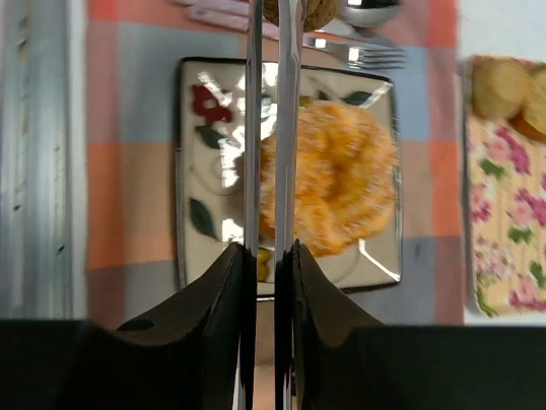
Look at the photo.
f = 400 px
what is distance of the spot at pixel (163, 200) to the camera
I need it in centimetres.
34.5 centimetres.
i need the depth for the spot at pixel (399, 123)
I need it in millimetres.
416 millimetres.
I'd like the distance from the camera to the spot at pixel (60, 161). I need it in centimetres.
33.1 centimetres.
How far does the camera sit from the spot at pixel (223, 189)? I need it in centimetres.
35.4 centimetres.
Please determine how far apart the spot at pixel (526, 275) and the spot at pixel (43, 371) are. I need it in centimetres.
53.3 centimetres.
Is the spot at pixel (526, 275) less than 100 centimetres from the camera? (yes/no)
Yes.
